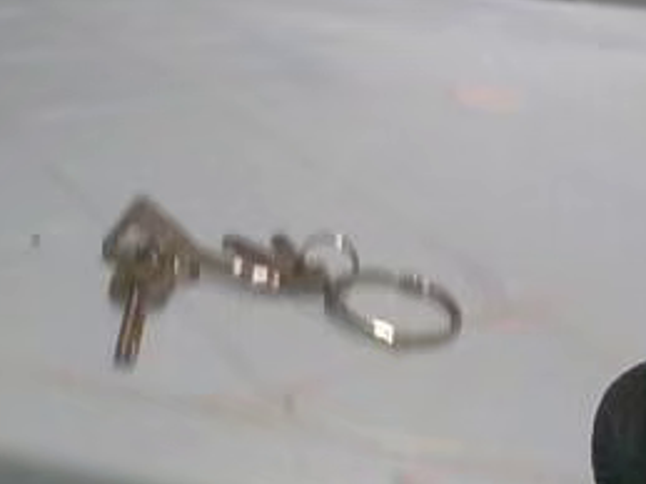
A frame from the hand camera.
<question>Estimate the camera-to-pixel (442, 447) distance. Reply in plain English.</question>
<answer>Around 9.6 inches.</answer>
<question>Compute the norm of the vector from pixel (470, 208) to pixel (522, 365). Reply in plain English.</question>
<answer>About 5.0 inches apart.</answer>
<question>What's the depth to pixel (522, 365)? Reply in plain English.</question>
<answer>Roughly 11.3 inches.</answer>
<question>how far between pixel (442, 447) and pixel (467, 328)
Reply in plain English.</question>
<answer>About 2.5 inches.</answer>
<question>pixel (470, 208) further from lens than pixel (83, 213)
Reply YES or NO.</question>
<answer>YES.</answer>
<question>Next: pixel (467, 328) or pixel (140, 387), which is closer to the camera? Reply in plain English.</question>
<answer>Closer: pixel (140, 387)</answer>
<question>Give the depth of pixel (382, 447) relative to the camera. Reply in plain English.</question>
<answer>Its depth is about 9.4 inches.</answer>
